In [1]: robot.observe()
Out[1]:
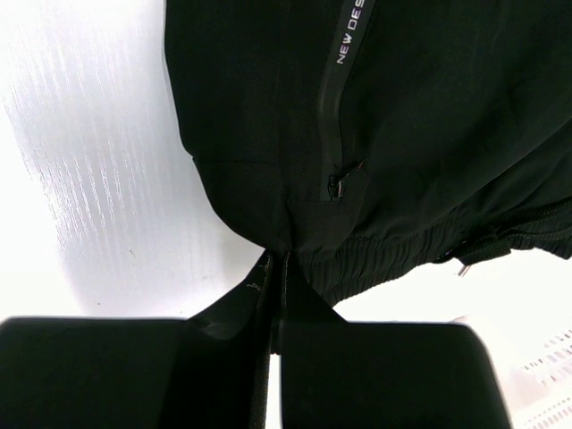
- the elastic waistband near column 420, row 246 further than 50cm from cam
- no
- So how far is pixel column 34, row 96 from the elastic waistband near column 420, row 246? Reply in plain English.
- Looks like 22.8cm.
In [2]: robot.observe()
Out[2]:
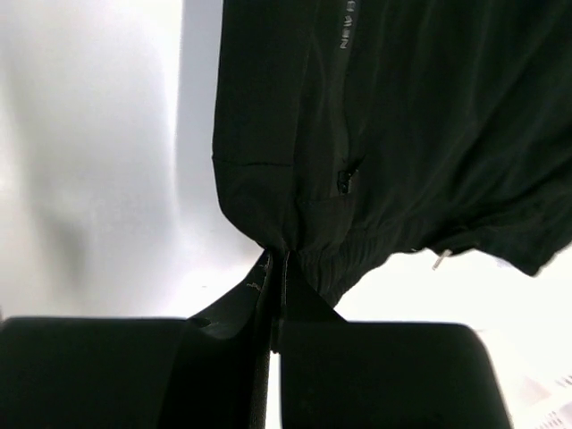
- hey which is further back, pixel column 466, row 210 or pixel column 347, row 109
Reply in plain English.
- Pixel column 466, row 210, I'd say.
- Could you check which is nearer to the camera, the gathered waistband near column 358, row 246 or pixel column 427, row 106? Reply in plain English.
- Pixel column 427, row 106, by the look of it.
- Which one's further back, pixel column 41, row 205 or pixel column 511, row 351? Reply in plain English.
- I'd go with pixel column 511, row 351.
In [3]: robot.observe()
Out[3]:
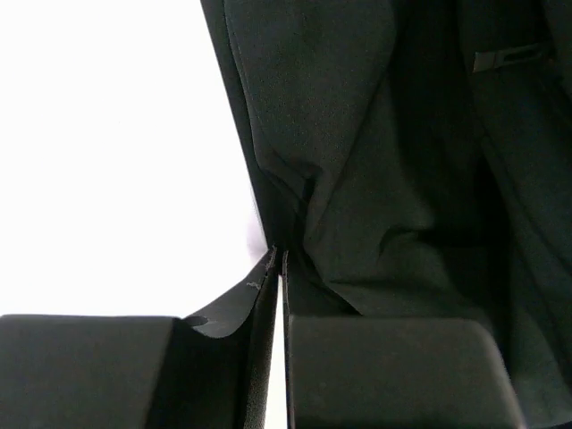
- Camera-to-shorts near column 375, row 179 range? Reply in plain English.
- Estimated at 14.6cm.
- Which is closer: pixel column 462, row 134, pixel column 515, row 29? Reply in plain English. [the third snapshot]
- Pretty sure it's pixel column 515, row 29.
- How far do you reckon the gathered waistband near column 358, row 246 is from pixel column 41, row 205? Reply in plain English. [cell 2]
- I'd say 17.7cm.
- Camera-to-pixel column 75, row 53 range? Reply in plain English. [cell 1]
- Around 11.7cm.
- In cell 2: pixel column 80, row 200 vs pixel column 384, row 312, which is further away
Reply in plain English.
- The farther one is pixel column 384, row 312.
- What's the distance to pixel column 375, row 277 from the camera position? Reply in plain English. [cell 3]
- Its depth is about 16.4cm.
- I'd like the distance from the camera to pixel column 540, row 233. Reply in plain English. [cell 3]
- 14.3cm, roughly.
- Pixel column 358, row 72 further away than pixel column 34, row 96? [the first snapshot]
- yes
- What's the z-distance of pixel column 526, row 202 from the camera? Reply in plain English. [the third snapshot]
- I'd estimate 14.2cm.
